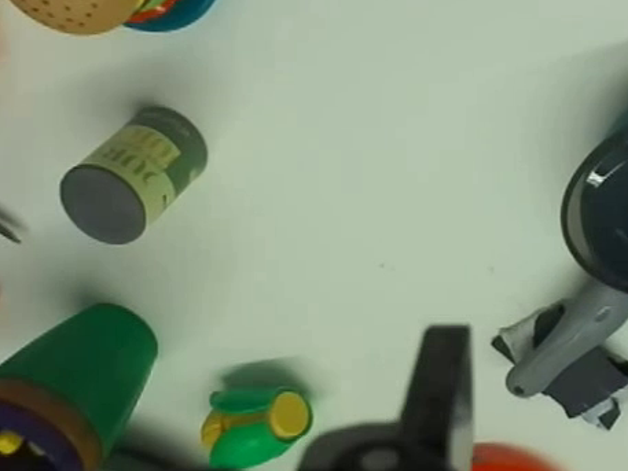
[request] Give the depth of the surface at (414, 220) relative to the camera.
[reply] 51.5cm
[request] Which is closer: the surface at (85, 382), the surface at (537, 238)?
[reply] the surface at (537, 238)
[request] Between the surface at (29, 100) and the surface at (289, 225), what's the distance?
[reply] 14.7cm
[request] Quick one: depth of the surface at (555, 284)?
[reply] 50.3cm
